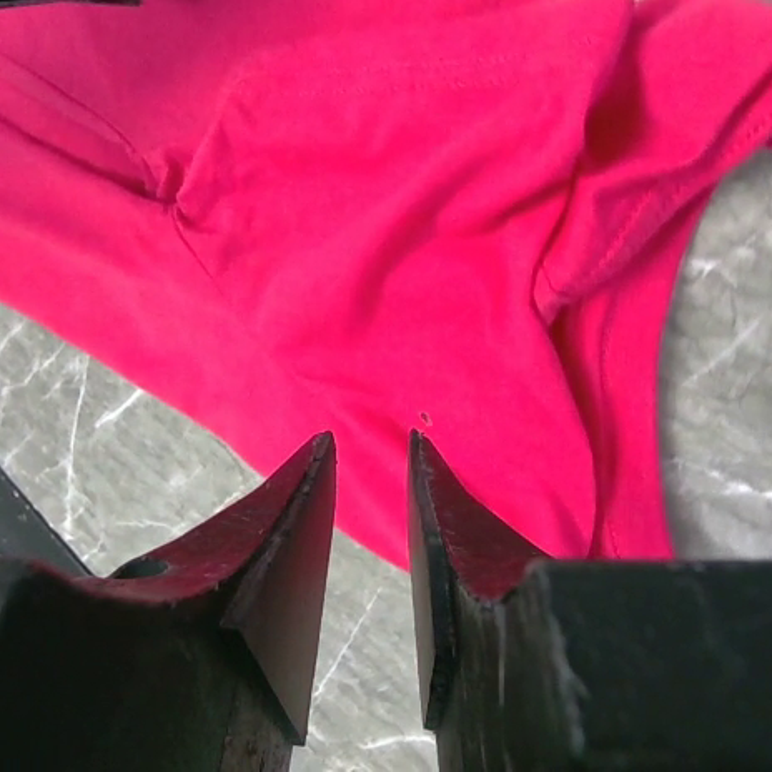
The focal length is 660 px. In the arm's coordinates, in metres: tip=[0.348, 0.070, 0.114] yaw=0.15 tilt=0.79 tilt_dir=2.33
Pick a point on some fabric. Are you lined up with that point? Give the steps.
Fabric: pixel (370, 207)
Going straight down, the gripper lands at: (505, 368)
Error right in the picture ≈ -0.052 m
Error up in the picture ≈ 0.052 m
Picture right, in the arm's axes = (cos(yaw), sin(yaw)) = (cos(0.15), sin(0.15)) = (0.989, 0.149)
Picture up, in the arm's axes = (-sin(yaw), cos(yaw)) = (-0.149, 0.989)
Move = error right · picture right + error up · picture up = -0.052 · (0.989, 0.149) + 0.052 · (-0.149, 0.989) = (-0.059, 0.044) m
Target = tip + move = (0.348, 0.070) + (-0.059, 0.044) = (0.289, 0.114) m
Distance to move = √((-0.059)² + 0.044²) = 0.074 m
Lined up (within 0.02 m)? 0.074 ≥ 0.02, so no
